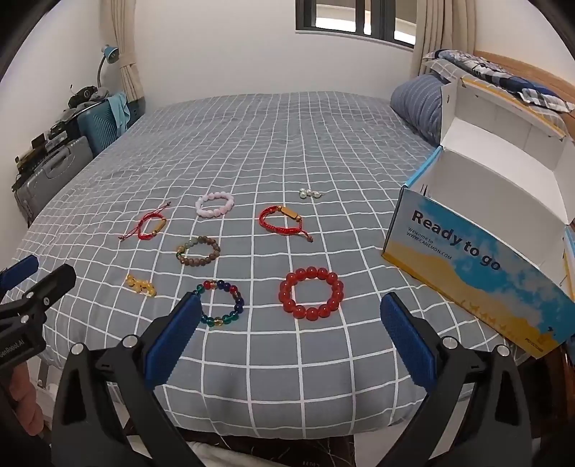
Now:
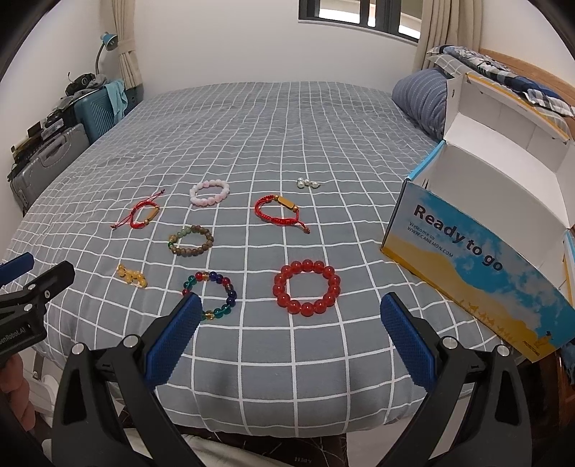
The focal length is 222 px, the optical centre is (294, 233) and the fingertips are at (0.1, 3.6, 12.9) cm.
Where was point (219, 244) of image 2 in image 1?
[226, 254]
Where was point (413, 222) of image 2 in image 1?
[412, 228]
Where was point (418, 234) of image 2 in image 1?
[417, 239]
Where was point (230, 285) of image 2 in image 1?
[238, 293]
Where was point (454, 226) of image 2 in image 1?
[451, 229]
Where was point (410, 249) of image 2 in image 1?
[411, 253]
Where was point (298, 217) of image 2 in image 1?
[301, 226]
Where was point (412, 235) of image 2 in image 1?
[411, 240]
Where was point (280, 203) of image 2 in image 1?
[283, 213]
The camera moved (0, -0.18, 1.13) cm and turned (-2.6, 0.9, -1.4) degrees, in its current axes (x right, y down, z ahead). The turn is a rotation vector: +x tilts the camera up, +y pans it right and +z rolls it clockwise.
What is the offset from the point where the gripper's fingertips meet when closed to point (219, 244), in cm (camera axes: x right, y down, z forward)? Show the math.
Match in image 1: (226, 254)
Lens distortion: small
Corrected for the turn = (226, 254) rotated by (2.6, -0.9, 1.4) degrees = (222, 242)
Disparity in x = 222 - 219 = 3 px, too small to triangulate
Depth by eye ≈ 28.0 cm
Right of the camera ≈ -9.8 cm
Down from the camera ≈ 1.4 cm
Offset = (right, down, depth) - fingertips = (-9.8, 1.4, 28.0) - (0.1, 3.6, 12.9) = (-9.9, -2.2, 15.1) cm
Between the fingers? no
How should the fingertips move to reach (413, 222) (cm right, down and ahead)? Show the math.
Match in image 1: (412, 228)
Lens distortion: too large to triangulate
Depth by eye ≈ 22.6 cm
Right of the camera ≈ 13.6 cm
Down from the camera ≈ -1.3 cm
Offset = (right, down, depth) - fingertips = (13.6, -1.3, 22.6) - (0.1, 3.6, 12.9) = (13.5, -4.9, 9.7) cm
Between the fingers? no
